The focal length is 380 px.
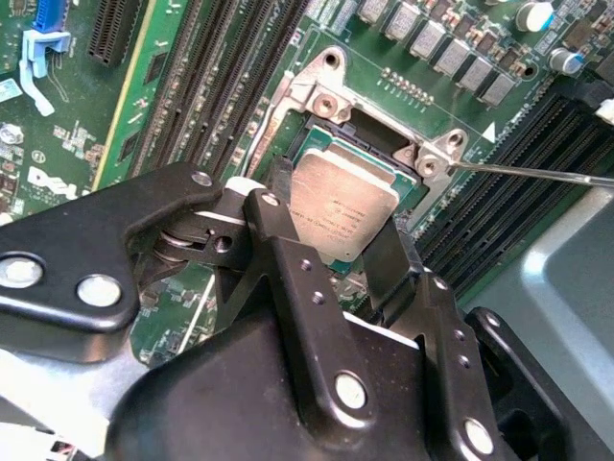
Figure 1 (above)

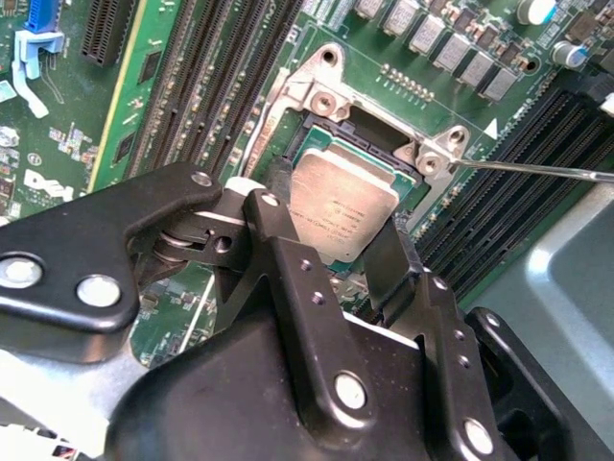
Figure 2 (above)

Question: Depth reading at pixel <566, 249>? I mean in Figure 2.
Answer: 0.16 meters

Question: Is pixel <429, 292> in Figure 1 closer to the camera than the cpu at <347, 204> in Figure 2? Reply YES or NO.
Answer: YES

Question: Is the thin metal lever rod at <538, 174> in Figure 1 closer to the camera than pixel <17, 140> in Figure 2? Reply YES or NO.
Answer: YES

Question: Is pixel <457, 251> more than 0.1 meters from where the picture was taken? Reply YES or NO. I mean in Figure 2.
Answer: YES

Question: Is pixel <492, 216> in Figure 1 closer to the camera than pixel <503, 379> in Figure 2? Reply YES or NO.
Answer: NO

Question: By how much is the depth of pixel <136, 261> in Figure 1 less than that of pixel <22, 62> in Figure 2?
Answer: 0.03 meters

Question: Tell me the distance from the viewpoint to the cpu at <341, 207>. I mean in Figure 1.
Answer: 0.15 meters

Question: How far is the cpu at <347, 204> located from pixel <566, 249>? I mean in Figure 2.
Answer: 0.10 meters

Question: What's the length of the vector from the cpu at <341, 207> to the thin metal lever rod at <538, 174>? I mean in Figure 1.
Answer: 0.07 meters

